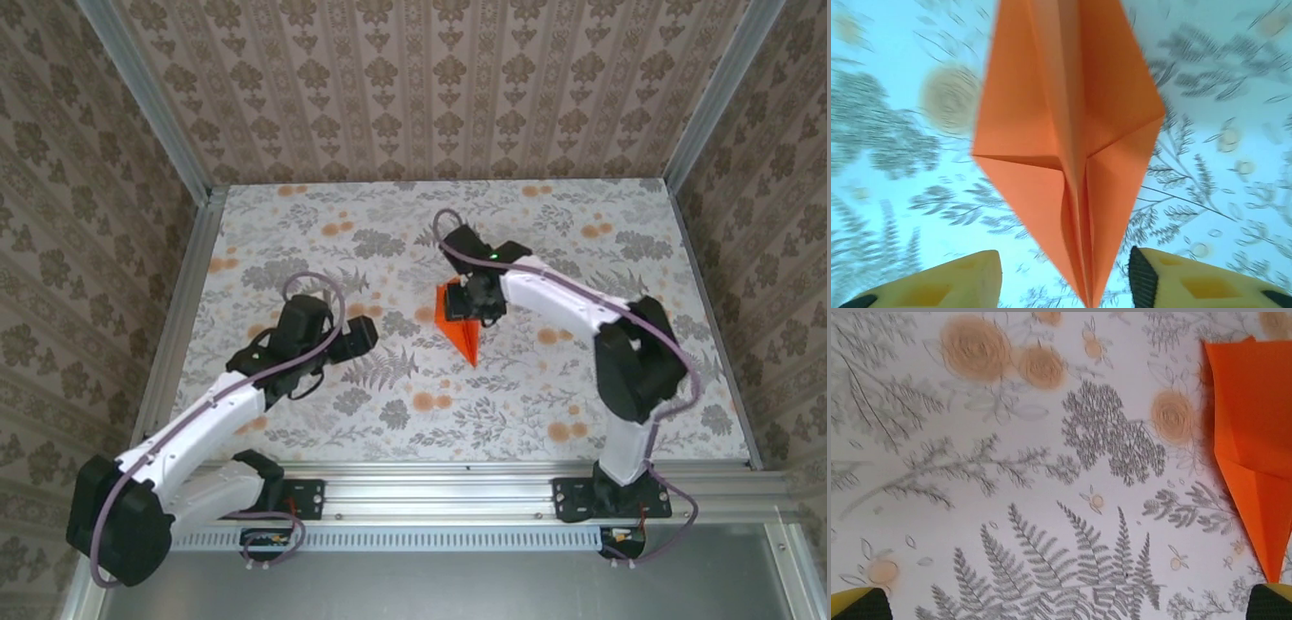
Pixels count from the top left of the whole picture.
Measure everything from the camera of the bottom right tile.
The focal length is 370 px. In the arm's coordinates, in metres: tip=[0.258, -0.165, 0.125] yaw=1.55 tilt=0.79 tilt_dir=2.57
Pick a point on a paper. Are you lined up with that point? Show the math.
Paper: at (1263, 437)
Where the gripper would land if lowered straight down: (967, 571)
Offset right in the image ≈ 0.209 m
Offset up in the image ≈ 0.087 m
Image right, in the arm's axes = (cos(yaw), sin(yaw)) = (cos(1.55), sin(1.55)) = (0.021, 1.000)
Image up, in the arm's axes = (-sin(yaw), cos(yaw)) = (-1.000, 0.021)
Move = offset right × image right + offset up × image up = 0.209 × (0.021, 1.000) + 0.087 × (-1.000, 0.021) = (-0.083, 0.211) m
New position = tip + move = (0.258, -0.165) + (-0.083, 0.211) = (0.175, 0.046) m
Length of the move = √((-0.083)² + 0.211²) = 0.227 m
Lined up (within 0.02 m)? 0.227 ≥ 0.02, so no
